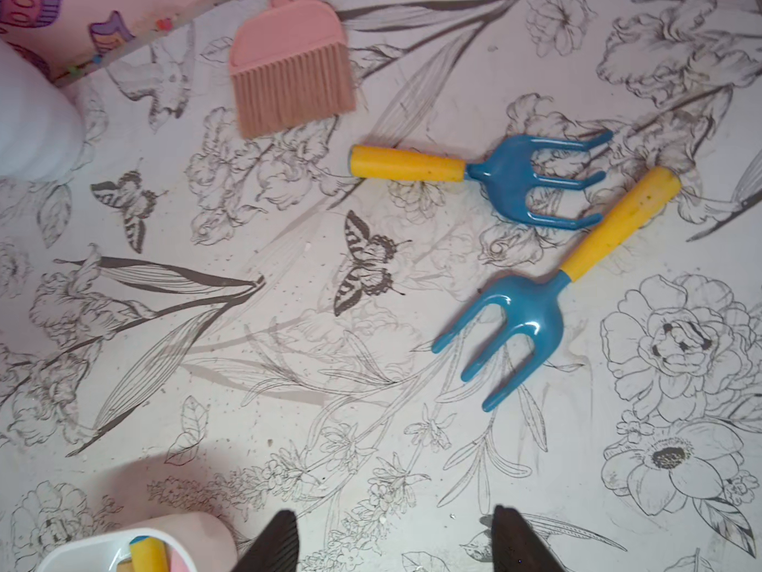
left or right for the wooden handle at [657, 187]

right

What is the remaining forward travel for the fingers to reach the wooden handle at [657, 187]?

~0.23 m

